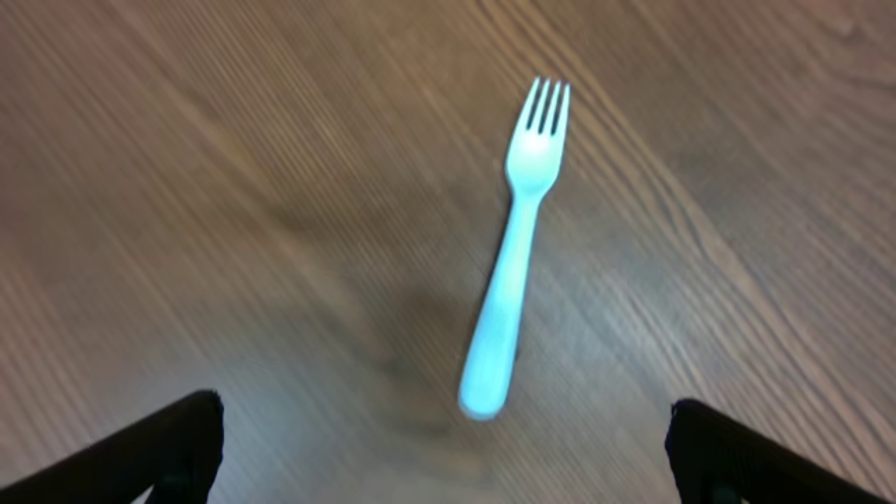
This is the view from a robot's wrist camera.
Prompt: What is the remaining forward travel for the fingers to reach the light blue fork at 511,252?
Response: 4.7 inches

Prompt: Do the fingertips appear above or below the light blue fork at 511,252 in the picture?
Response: below

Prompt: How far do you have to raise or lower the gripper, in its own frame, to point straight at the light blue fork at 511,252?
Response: down by 0.8 inches

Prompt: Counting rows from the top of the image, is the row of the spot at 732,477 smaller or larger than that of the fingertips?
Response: larger

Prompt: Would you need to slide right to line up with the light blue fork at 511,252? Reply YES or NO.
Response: YES

